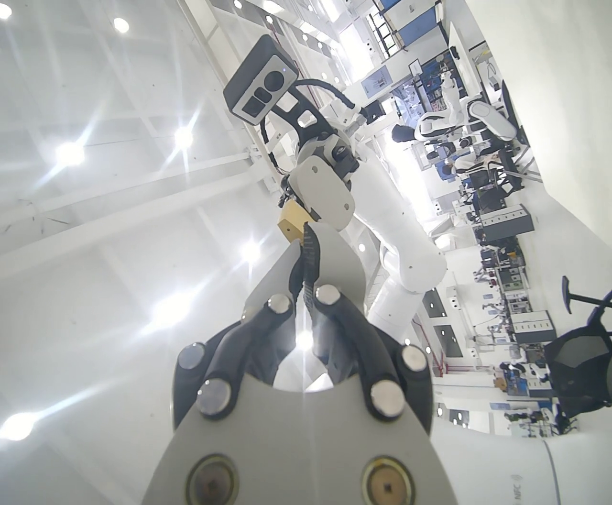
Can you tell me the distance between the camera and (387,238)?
433mm

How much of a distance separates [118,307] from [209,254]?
4.826 feet

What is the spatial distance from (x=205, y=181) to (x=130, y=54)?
7.516 ft

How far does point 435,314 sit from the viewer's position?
7315 mm

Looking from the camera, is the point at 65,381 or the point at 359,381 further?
the point at 65,381

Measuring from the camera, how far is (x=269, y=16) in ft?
16.310

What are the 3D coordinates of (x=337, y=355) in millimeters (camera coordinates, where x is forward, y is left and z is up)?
(81, -11, -40)

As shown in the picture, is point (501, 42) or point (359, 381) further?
point (501, 42)

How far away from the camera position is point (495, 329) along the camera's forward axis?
617.2 centimetres

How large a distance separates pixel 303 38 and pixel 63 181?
6119 mm

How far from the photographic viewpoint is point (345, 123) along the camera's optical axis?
0.269m

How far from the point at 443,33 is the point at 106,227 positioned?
7067mm

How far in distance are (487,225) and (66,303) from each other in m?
7.024

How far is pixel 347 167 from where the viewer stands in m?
0.200

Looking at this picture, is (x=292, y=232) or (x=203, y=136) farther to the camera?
(x=203, y=136)

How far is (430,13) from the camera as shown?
4075 mm

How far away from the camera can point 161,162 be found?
140.78 inches

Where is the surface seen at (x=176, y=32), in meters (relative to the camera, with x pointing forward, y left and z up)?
(3.813, 2.355, 3.801)

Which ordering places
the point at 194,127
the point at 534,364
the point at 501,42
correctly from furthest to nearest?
the point at 534,364, the point at 194,127, the point at 501,42

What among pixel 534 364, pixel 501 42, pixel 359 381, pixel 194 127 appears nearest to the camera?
pixel 359 381

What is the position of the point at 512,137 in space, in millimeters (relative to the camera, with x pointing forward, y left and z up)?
(2114, -2011, 1031)

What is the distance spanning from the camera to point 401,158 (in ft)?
19.674
